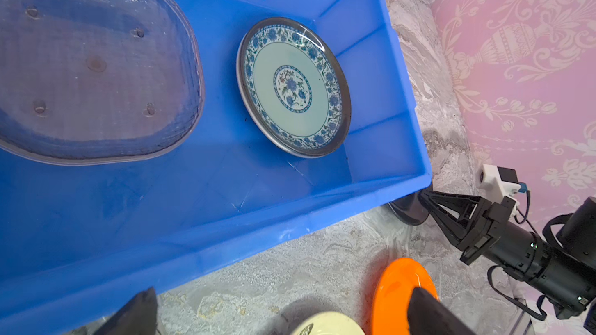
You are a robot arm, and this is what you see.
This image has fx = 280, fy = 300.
Is a rightward sweep from the image centre the one that risks meeting the blue bin seen at <27, 246>?
Answer:
no
Suppose the lens faces south horizontally: is the blue bin seen at <27, 246> more to the east or west of the image centre?
Answer:
east
